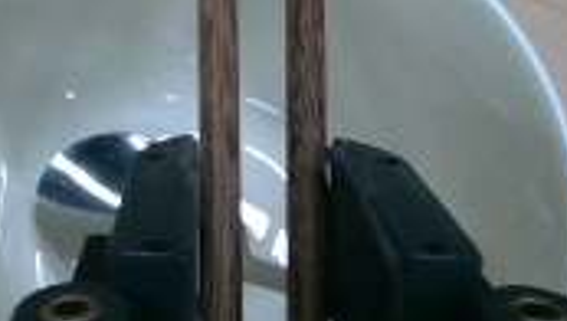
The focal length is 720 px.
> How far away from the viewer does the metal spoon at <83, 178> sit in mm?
153 mm.
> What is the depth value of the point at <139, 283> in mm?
72 mm.
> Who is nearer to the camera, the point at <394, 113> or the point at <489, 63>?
The point at <489, 63>.
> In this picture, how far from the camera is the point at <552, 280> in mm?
118 mm.
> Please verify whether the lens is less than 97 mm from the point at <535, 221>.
No.
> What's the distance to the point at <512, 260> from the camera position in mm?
128 mm.
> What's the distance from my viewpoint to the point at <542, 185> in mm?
126 mm.
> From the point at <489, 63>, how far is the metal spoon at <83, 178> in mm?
86 mm.
